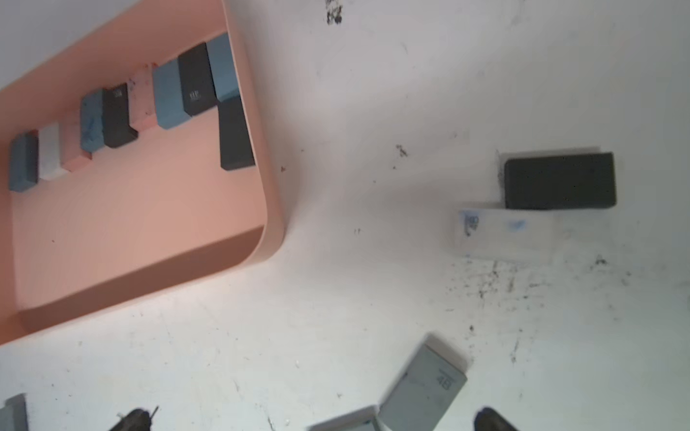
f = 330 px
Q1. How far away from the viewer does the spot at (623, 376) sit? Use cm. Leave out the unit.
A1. 16.2

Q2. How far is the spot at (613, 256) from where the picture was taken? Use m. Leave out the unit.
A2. 0.173

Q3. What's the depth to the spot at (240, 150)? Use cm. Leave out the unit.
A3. 21.6

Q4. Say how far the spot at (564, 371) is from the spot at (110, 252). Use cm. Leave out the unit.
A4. 30.2

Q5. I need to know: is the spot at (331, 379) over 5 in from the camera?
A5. Yep

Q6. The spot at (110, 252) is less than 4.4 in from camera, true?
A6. Nope

